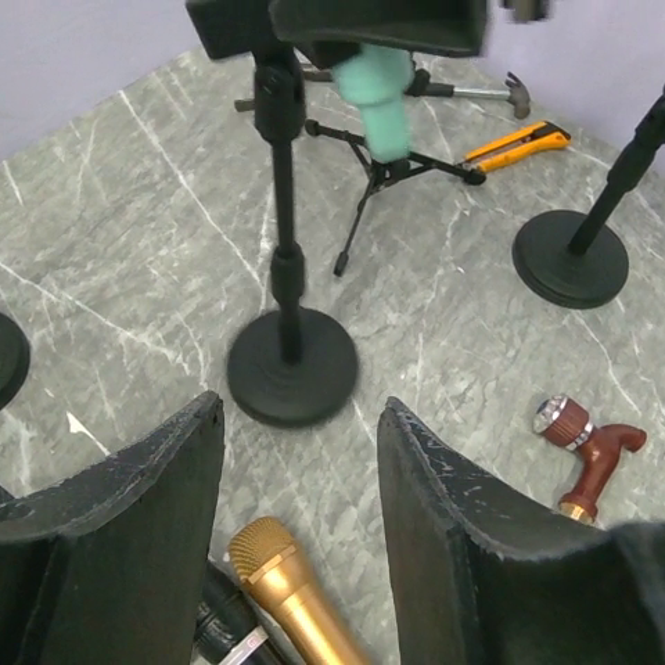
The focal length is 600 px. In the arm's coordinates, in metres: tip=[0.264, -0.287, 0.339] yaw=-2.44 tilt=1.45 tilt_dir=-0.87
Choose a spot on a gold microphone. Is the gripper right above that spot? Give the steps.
Gold microphone: at (272, 567)
Going straight down, the gripper lands at: (292, 593)
Gap right in the picture: about -0.014 m
Gap up in the picture: about 0.014 m
Picture right, in the arm's axes = (cos(yaw), sin(yaw)) = (cos(-2.44), sin(-2.44)) = (-0.764, -0.645)
Picture up, in the arm's axes = (-sin(yaw), cos(yaw)) = (0.645, -0.764)
Move = gap right * picture right + gap up * picture up = -0.014 * (-0.764, -0.645) + 0.014 * (0.645, -0.764) = (0.020, -0.002) m
New position = tip + move = (0.264, -0.287) + (0.020, -0.002) = (0.284, -0.289) m
Length of the move = sqrt(0.020^2 + (-0.002)^2) = 0.02010 m
Lined up (within 0.02 m)? 0.02010 >= 0.02, so no
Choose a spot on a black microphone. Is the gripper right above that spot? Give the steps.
Black microphone: at (218, 619)
Going straight down, the gripper lands at: (292, 593)
Gap right in the picture: about -0.046 m
Gap up in the picture: about -0.017 m
Picture right, in the arm's axes = (cos(yaw), sin(yaw)) = (cos(-2.44), sin(-2.44)) = (-0.764, -0.645)
Picture up, in the arm's axes = (-sin(yaw), cos(yaw)) = (0.645, -0.764)
Move = gap right * picture right + gap up * picture up = -0.046 * (-0.764, -0.645) + (-0.017) * (0.645, -0.764) = (0.024, 0.043) m
New position = tip + move = (0.264, -0.287) + (0.024, 0.043) = (0.288, -0.244) m
Length of the move = sqrt(0.024^2 + 0.043^2) = 0.049 m
Lined up (within 0.02 m)? 0.049 >= 0.02, so no
